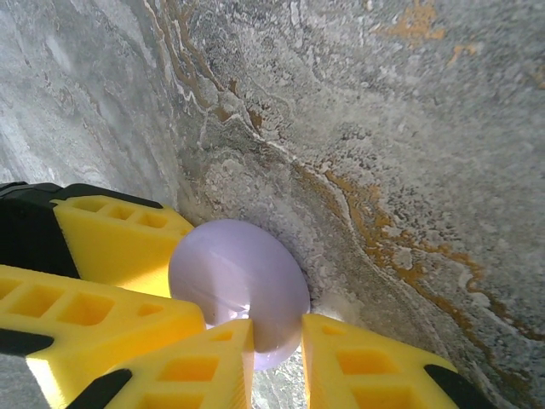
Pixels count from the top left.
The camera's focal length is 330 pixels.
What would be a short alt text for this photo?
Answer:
Yellow gripper fingers around a smooth lilac object
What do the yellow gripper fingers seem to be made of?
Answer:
They seem to be made of plastic.
I'd like the distance from the camera to the lilac charging case located at <239, 285>. Use centimeters.
Answer:
9.3 cm
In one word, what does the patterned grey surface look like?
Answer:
Stone
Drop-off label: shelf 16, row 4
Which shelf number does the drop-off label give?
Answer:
Shelf 16
